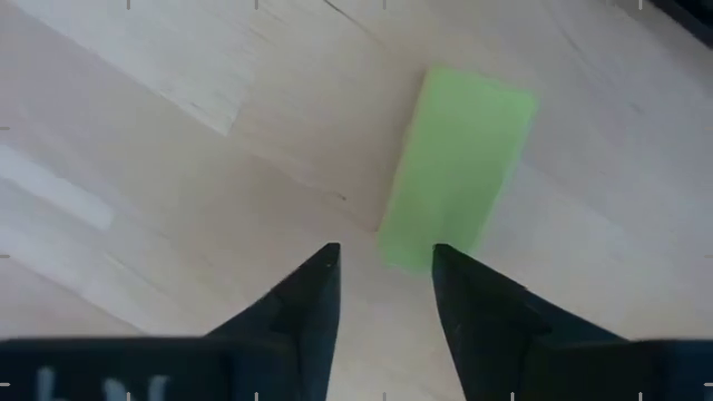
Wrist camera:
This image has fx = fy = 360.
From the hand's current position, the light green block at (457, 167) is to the right.
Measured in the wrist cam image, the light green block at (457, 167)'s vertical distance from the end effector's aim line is 0.025 m up.
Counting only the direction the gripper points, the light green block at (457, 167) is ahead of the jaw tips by 0.014 m.
